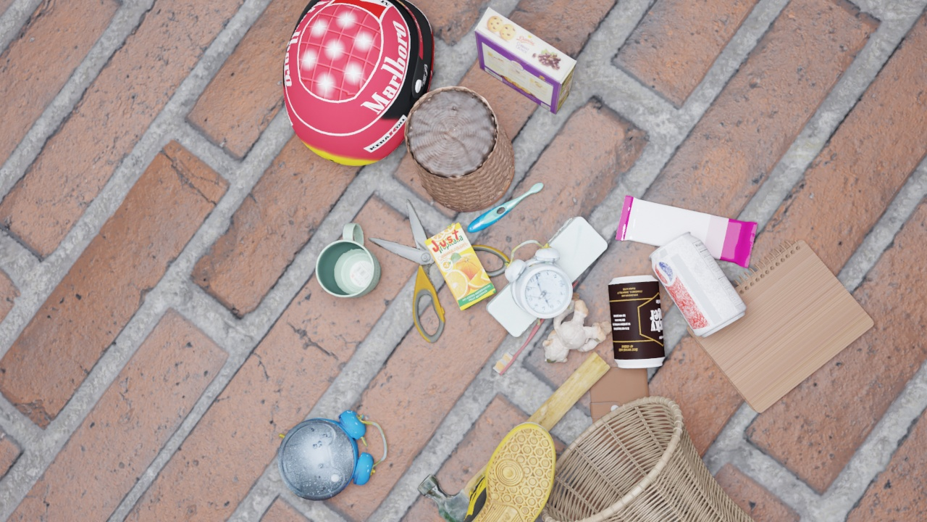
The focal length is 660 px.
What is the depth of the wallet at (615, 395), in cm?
98.1
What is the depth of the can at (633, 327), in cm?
96.0
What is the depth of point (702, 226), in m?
0.98
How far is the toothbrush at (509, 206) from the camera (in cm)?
101.9
